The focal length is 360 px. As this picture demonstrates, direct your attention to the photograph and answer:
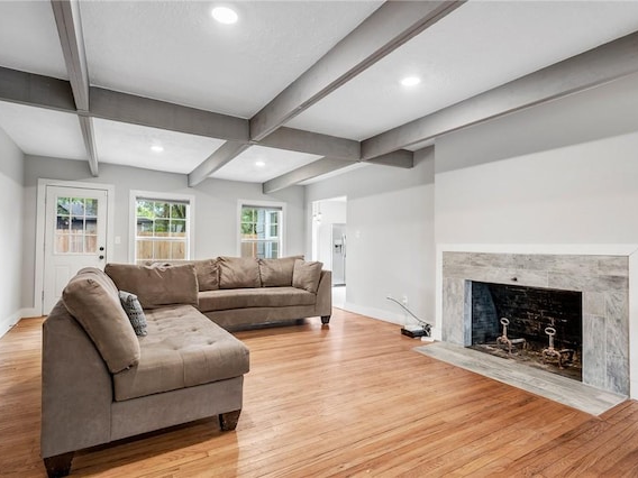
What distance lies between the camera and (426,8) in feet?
5.83

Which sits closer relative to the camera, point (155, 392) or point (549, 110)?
point (155, 392)

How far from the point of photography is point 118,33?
2.33m

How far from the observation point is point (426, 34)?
2281 millimetres

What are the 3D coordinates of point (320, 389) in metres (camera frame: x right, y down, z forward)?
(0.02, 1.20, 2.84)

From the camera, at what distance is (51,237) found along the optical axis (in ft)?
18.6

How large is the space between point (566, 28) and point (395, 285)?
376 centimetres

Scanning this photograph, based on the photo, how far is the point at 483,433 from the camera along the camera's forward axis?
2181mm

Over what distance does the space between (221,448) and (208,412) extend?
0.22 m

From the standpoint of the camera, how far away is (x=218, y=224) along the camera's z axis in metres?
7.14

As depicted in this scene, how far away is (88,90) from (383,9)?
2430mm

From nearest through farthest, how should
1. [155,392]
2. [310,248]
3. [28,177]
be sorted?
[155,392] < [28,177] < [310,248]

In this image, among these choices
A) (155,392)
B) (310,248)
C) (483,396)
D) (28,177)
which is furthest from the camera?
(310,248)

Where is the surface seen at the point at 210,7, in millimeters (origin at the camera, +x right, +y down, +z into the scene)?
(-612, -1315, 2052)

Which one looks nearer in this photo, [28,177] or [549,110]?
[549,110]

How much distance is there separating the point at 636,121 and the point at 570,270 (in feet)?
4.08

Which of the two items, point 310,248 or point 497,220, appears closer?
point 497,220

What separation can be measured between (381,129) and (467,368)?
2696 millimetres

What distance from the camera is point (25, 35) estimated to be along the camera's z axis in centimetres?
239

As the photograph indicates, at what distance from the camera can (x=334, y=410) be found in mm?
2498

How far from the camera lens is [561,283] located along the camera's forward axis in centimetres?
308

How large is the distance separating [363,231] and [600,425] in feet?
13.7

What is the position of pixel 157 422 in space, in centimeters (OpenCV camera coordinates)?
(-89, 102, 202)
